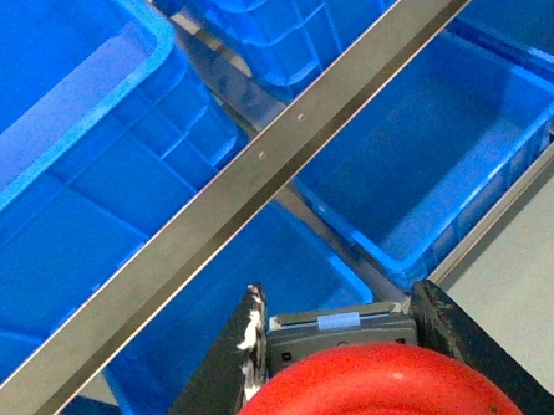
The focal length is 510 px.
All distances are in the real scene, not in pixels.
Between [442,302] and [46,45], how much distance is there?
0.631 metres

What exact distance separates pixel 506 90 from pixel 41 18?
762 millimetres

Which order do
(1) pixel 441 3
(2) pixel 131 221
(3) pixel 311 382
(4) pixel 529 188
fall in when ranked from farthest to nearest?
(4) pixel 529 188 > (1) pixel 441 3 > (2) pixel 131 221 > (3) pixel 311 382

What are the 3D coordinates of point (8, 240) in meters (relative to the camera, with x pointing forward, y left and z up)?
(0.383, 0.200, -0.024)

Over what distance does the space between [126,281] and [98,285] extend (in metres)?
0.024

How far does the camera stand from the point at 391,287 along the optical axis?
903mm

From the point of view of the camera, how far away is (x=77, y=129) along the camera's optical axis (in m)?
0.357

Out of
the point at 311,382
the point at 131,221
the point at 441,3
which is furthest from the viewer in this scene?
the point at 441,3

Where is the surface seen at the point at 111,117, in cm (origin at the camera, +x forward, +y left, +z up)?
(36.7, 12.0, 6.6)

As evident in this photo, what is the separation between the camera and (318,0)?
427 mm

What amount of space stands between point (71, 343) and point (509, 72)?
2.605ft

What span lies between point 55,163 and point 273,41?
0.671 feet

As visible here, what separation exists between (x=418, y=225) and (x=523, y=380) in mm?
901

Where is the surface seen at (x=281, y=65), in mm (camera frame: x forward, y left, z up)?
(462, -5, 132)

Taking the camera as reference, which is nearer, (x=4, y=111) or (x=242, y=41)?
(x=242, y=41)

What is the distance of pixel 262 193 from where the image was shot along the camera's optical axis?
1.779 feet

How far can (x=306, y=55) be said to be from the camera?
47.0 cm

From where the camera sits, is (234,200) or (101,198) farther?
(234,200)

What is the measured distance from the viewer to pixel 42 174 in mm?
363

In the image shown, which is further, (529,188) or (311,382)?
(529,188)

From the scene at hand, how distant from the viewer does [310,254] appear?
996mm

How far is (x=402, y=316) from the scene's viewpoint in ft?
0.314

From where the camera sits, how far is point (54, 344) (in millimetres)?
472
